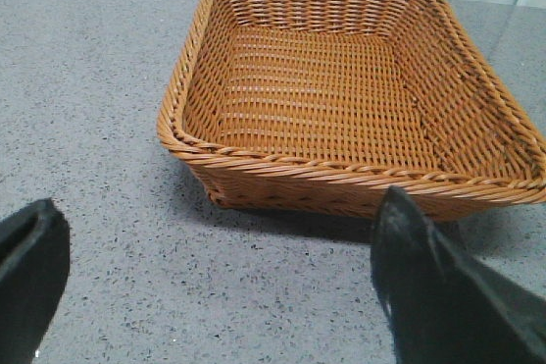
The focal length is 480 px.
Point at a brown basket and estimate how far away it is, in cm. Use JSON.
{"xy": [324, 89], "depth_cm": 44.5}
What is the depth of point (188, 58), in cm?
36.0
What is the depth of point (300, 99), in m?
0.43
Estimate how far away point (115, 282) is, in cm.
27.5
